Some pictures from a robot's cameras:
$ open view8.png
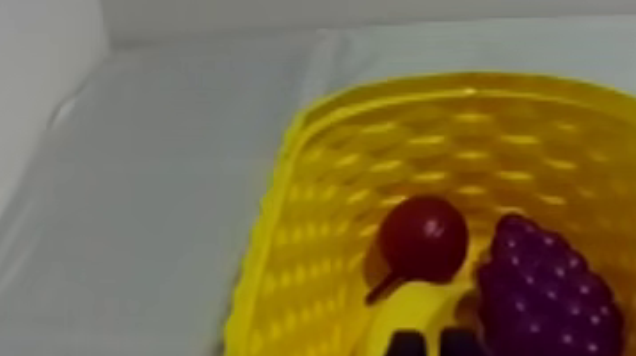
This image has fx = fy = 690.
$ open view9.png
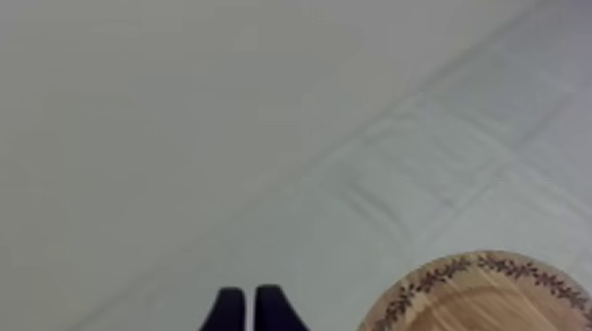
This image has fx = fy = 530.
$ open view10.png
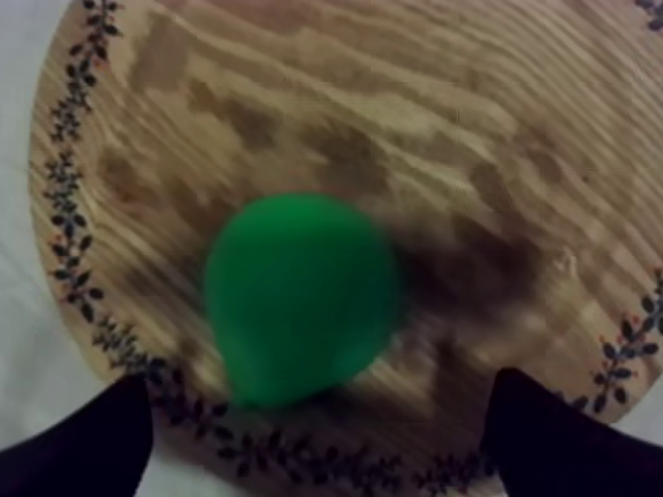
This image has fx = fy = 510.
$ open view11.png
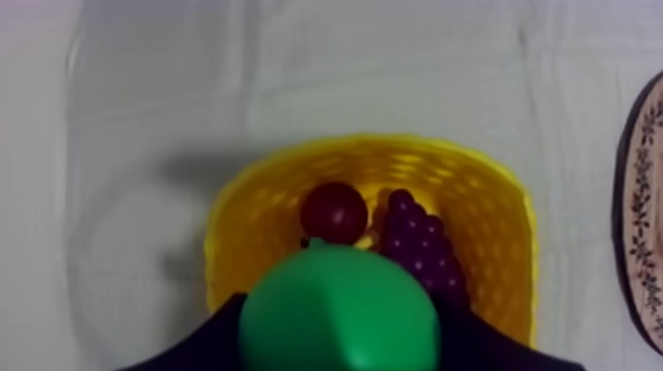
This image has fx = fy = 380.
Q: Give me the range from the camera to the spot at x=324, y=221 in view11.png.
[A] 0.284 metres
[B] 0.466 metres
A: A
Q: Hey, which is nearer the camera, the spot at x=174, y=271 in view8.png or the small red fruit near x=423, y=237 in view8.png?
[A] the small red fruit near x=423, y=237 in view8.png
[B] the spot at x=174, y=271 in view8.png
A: A
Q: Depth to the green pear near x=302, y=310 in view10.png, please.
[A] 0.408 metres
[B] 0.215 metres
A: B
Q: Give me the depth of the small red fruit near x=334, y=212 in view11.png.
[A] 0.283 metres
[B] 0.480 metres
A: A
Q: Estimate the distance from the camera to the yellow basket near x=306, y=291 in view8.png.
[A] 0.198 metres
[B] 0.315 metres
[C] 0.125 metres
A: B
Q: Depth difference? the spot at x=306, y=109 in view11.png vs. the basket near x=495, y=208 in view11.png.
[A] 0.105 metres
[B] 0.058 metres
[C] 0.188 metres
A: A
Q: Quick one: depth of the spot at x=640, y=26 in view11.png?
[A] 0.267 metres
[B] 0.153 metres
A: A
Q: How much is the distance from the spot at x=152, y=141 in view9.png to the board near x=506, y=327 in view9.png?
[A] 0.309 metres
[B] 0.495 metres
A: B
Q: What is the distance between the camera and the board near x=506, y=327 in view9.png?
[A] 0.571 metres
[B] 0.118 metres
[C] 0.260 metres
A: A
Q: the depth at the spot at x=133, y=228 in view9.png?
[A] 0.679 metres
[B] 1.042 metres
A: A
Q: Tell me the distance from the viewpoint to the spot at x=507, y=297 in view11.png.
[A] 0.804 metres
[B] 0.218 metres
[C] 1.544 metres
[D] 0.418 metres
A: B
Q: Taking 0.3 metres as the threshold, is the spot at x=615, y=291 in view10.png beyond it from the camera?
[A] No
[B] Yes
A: A
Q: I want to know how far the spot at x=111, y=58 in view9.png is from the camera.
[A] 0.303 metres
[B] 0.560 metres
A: B
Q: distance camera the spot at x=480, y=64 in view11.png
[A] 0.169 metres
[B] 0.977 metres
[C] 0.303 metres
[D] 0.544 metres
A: C
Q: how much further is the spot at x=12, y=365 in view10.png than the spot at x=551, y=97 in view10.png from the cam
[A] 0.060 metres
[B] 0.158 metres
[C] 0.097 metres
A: A
